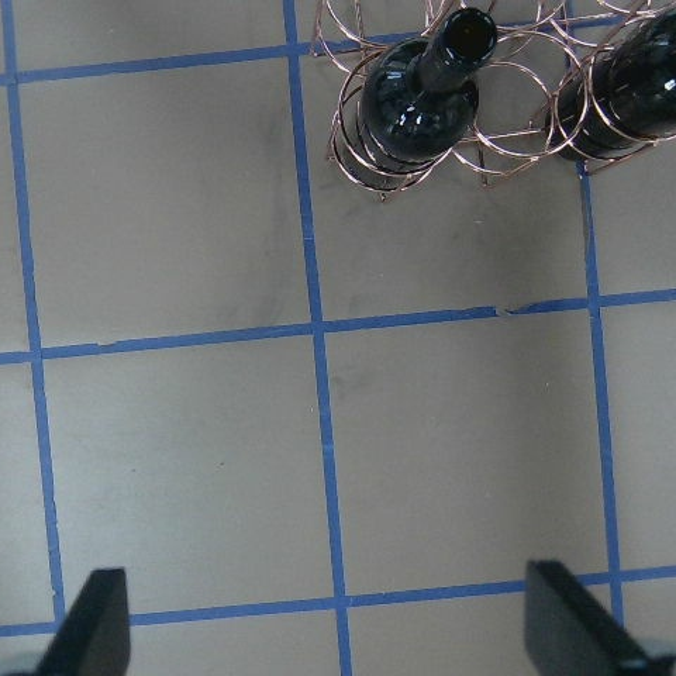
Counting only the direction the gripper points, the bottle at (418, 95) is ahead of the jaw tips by 8.9 in.
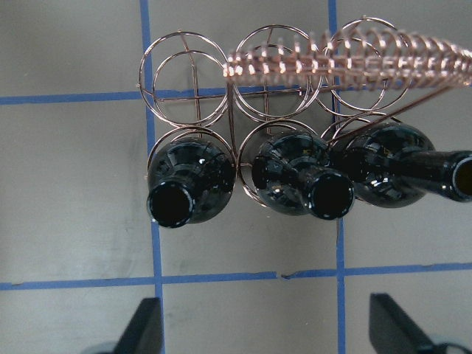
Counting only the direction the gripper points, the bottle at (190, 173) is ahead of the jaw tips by 2.3 in.
